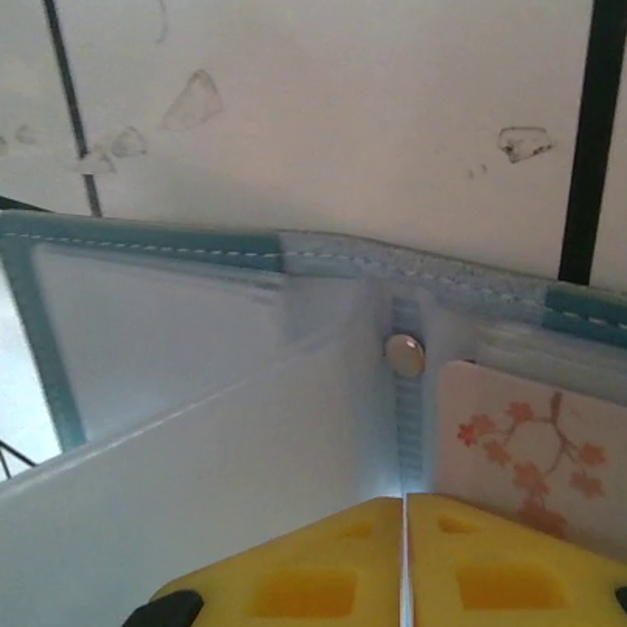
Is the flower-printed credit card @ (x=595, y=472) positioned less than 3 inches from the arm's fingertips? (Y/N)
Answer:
Y
